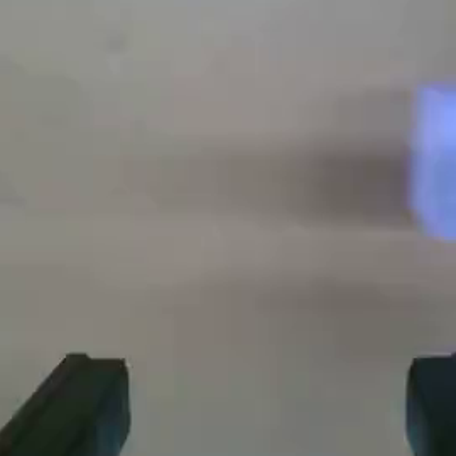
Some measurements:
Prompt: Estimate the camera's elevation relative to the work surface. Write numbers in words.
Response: Thirty-one centimetres

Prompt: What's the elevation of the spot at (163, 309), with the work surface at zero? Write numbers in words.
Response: Zero centimetres

